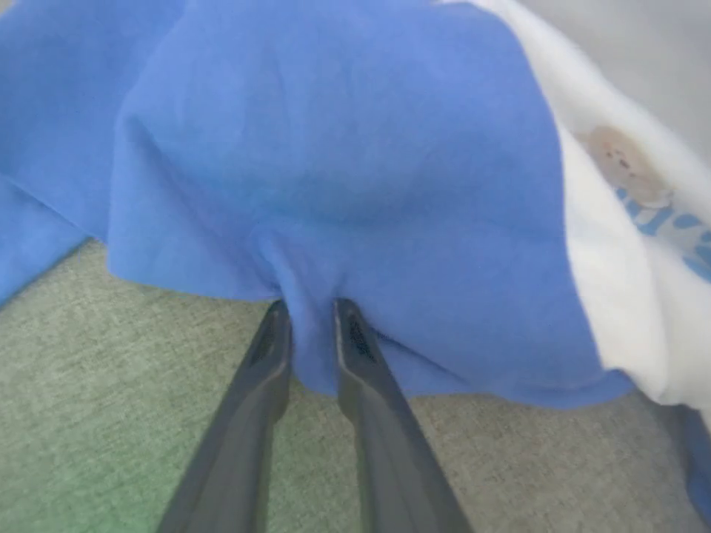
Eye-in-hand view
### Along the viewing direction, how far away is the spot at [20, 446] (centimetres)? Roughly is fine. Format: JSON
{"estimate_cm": 8}

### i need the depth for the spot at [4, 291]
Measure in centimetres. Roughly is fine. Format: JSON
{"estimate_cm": 9}

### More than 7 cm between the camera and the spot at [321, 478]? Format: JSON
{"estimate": true}

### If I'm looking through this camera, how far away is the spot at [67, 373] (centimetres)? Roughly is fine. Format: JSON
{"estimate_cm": 9}

